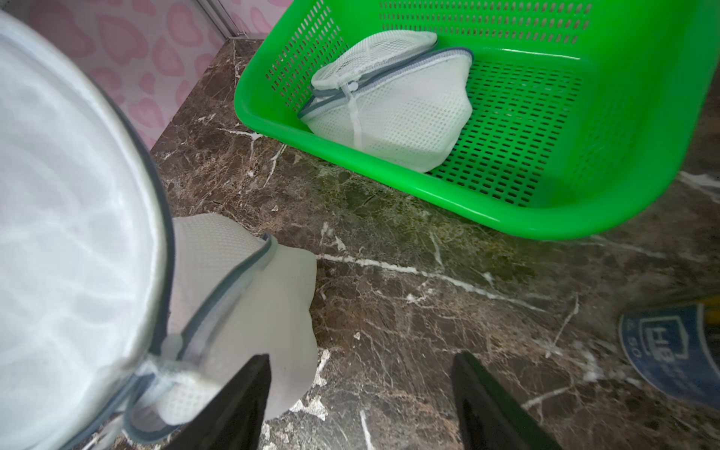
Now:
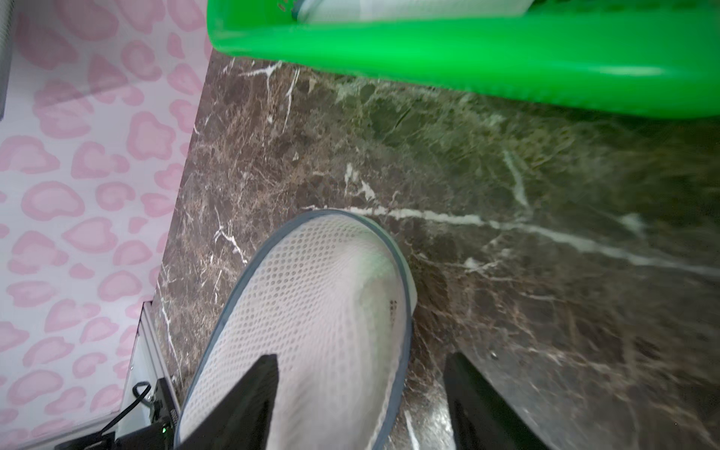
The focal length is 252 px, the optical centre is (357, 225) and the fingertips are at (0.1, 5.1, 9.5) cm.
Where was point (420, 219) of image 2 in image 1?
[378, 267]
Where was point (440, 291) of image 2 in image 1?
[390, 316]
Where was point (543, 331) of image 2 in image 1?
[450, 337]
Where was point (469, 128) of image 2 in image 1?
[411, 215]
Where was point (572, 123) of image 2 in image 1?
[462, 223]
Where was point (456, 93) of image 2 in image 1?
[404, 193]
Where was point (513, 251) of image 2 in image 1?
[434, 290]
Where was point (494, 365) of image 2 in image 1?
[423, 363]
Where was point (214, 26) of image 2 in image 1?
[241, 108]
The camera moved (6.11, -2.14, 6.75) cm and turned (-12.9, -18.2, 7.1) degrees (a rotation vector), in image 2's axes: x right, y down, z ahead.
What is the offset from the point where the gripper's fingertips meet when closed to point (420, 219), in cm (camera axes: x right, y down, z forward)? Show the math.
In image 1: (378, 267)
Lens distortion: small
With the camera's turn undone = (378, 267) rotated by (12.9, 18.2, -7.1) degrees = (465, 202)
Parallax in x = 465 − 420 = 45 px
Pixels from centre = 465 − 357 = 108 px
Depth = (focal length × move right − pixels from centre × move ahead) ÷ parallax = (252 × 6.11 − 108 × 6.75) ÷ 45 = (1539.72 − 729) ÷ 45 = 810.72 ÷ 45 = 18.0 cm
Right of the camera = (x − centre x) × depth ÷ focal length = (420 − 357) × 18.0 ÷ 252 = 4.5 cm
Down from the camera = (y − centre y) × depth ÷ focal length = (219 − 225) × 18.0 ÷ 252 = -0.4 cm
Offset = (right, down, depth) − fingertips = (4.5, -0.4, 18.0) − (0.1, 5.1, 9.5) = (4.4, -5.5, 8.5) cm
Would closing now pinch that exact spot? no
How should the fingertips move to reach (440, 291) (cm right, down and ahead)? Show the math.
In image 1: (390, 316)
Lens distortion: small
With the camera's turn undone = (390, 316) rotated by (12.9, 18.2, -7.1) degrees = (482, 251)
Parallax in x = 482 − 440 = 42 px
Pixels from centre = 482 − 357 = 125 px
Depth = (focal length × move right − pixels from centre × move ahead) ÷ parallax = (252 × 6.11 − 125 × 6.75) ÷ 42 = (1539.72 − 843.75) ÷ 42 = 695.97 ÷ 42 = 16.6 cm
Right of the camera ≈ 5.5 cm
Down from the camera ≈ 4.1 cm
Offset = (right, down, depth) − fingertips = (5.5, 4.1, 16.6) − (0.1, 5.1, 9.5) = (5.4, -1.0, 7.1) cm
Would closing now pinch that exact spot? no
